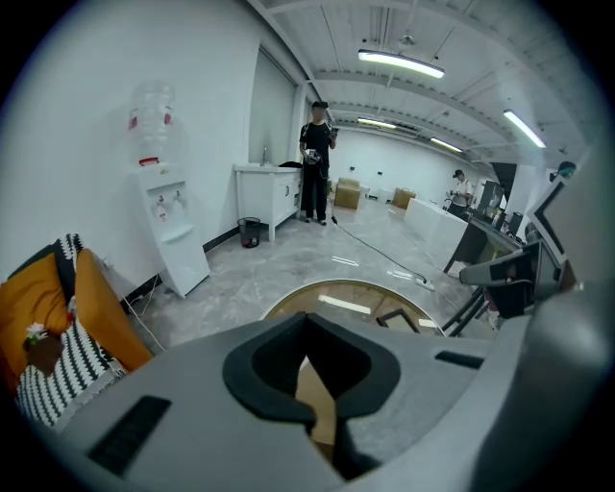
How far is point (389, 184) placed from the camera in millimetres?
4796

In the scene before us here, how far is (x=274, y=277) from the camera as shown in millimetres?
1136

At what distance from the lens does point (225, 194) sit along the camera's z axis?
1.333 m

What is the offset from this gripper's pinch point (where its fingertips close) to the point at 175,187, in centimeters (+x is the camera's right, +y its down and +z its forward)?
(-72.8, -36.5, 50.5)

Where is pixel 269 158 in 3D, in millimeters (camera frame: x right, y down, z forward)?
(-570, -1371, 2082)

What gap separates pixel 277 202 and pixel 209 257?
88.1 centimetres

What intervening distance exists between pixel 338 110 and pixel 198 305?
514.4cm

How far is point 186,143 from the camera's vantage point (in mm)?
767

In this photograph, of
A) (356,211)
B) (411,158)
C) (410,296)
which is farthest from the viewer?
(411,158)

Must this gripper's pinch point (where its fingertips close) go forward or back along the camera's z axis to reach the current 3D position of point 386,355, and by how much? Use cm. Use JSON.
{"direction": "back", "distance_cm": 6.0}

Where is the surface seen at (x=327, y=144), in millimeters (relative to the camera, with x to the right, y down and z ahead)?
(302, -1380, 1773)

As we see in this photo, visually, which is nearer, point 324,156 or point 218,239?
point 218,239

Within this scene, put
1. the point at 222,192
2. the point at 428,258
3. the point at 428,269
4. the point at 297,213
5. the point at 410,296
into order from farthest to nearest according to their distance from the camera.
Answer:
1. the point at 297,213
2. the point at 428,258
3. the point at 428,269
4. the point at 222,192
5. the point at 410,296

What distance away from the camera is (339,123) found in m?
4.288

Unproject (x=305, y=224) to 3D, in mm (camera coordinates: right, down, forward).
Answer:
(-5, -298, 2182)

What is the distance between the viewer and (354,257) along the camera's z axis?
1.532 meters

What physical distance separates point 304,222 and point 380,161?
4.487m

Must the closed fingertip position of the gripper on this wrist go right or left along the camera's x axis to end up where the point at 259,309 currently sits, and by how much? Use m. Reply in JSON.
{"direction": "left", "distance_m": 0.297}

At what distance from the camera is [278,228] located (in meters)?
1.942

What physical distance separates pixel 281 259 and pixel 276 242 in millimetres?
334

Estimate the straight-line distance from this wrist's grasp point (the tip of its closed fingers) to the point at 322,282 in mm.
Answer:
418

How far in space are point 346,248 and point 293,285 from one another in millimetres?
868

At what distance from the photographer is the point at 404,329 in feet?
1.136

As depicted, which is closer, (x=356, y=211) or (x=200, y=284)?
(x=200, y=284)

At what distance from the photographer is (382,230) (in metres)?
2.395

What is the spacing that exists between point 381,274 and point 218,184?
1799mm
